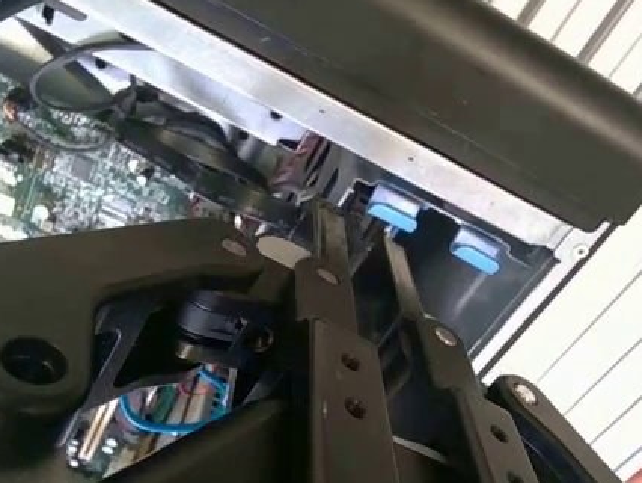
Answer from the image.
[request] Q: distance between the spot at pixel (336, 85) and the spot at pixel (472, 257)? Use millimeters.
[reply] 74 mm or so.
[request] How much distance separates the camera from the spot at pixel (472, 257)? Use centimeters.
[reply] 19.6 cm, roughly.
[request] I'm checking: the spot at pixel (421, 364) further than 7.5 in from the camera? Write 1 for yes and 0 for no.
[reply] 0
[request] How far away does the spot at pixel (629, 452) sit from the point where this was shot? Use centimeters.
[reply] Close to 44.4 cm.
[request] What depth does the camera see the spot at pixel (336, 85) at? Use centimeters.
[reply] 16.2 cm, roughly.
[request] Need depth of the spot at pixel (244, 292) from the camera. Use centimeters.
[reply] I'd say 11.5 cm.
